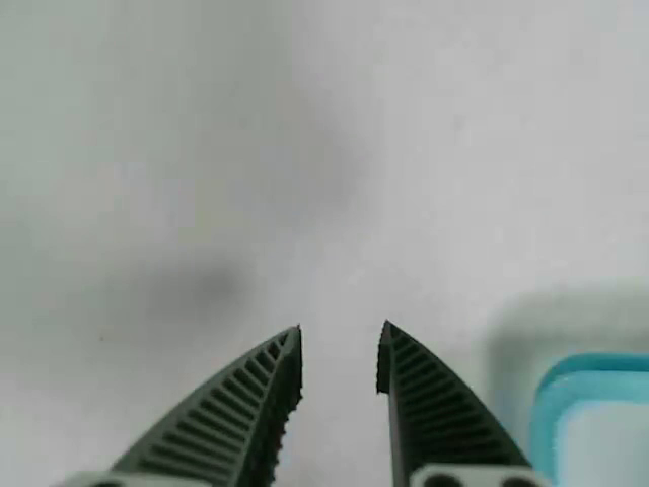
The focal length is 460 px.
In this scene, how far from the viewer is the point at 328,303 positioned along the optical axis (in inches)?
7.14

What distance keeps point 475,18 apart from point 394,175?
7.5 cm

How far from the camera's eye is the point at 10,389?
0.181 m

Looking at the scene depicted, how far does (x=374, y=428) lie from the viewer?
17.7 centimetres

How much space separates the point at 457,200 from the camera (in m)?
0.184

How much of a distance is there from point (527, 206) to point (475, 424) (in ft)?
0.388

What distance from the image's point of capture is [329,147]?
0.187 metres

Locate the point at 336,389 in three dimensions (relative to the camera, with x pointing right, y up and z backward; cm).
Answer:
(0.4, -5.6, -17.9)

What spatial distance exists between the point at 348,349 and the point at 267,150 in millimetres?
87

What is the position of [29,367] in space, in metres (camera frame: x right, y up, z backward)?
(-0.117, -0.048, -0.181)

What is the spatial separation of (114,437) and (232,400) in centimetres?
11.2

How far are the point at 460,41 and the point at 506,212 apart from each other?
7.4 centimetres

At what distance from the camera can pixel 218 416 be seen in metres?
0.093

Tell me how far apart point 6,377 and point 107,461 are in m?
0.052

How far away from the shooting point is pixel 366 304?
18.1cm

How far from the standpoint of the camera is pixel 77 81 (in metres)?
0.192

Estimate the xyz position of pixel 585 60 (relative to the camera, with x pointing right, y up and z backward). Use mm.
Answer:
(107, 76, -189)

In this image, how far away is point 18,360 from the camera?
0.182 m
